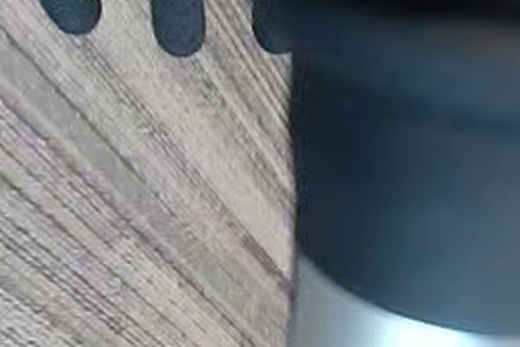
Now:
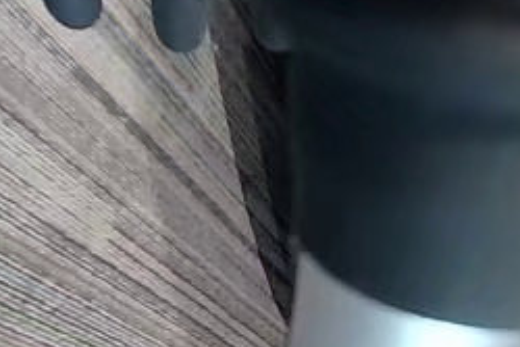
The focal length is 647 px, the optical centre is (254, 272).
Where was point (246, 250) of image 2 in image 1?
out of view
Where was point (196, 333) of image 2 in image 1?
out of view
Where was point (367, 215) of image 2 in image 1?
on the gripper
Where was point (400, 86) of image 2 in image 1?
on the gripper
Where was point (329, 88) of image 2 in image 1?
on the gripper
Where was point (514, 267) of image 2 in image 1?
on the gripper
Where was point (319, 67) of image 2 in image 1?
on the gripper
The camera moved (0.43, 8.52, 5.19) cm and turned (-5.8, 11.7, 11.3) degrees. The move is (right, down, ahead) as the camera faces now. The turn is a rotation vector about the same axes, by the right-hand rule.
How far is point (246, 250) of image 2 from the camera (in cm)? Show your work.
In image 1: out of view, so can't triangulate
Depth by eye ≈ 75.6 cm
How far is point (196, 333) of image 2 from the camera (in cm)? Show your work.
In image 1: out of view, so can't triangulate
Depth by eye ≈ 66.5 cm
